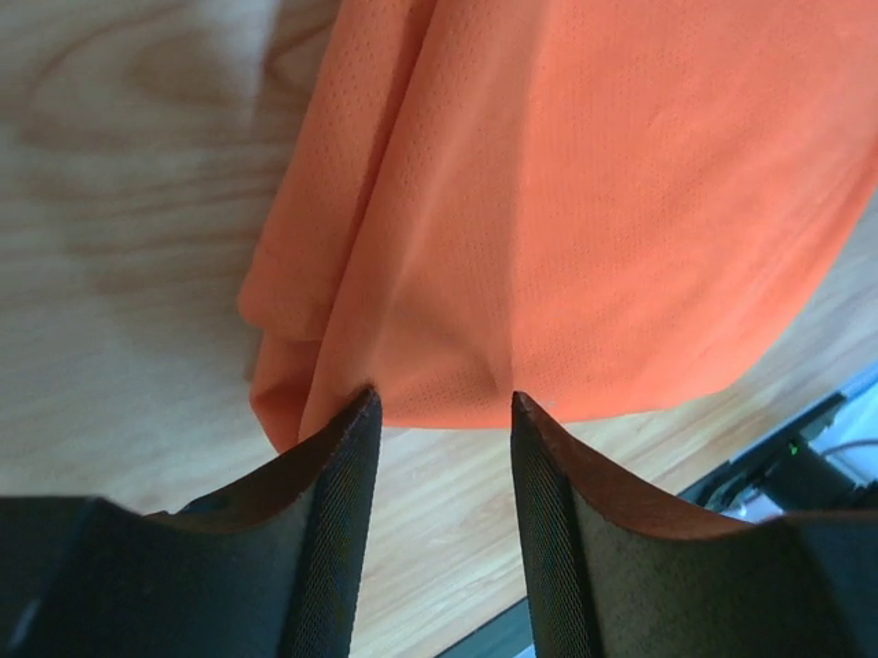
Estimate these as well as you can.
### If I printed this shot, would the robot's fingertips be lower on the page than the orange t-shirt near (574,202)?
yes

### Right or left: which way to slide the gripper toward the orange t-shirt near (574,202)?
right

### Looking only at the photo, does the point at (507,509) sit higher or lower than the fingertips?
lower

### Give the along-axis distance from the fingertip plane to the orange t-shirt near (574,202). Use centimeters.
3.6 centimeters

